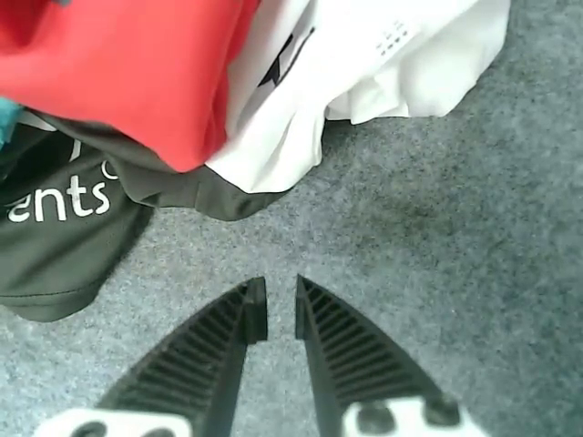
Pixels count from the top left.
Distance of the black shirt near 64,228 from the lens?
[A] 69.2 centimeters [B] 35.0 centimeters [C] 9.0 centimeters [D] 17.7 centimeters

[D] 17.7 centimeters

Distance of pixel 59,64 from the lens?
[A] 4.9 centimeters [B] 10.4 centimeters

[B] 10.4 centimeters

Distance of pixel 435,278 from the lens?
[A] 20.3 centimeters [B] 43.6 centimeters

[A] 20.3 centimeters

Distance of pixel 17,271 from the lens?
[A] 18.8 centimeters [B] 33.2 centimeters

[A] 18.8 centimeters

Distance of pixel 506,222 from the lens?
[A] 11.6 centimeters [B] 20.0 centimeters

[B] 20.0 centimeters

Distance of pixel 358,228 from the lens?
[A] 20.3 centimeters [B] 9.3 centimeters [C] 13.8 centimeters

[A] 20.3 centimeters

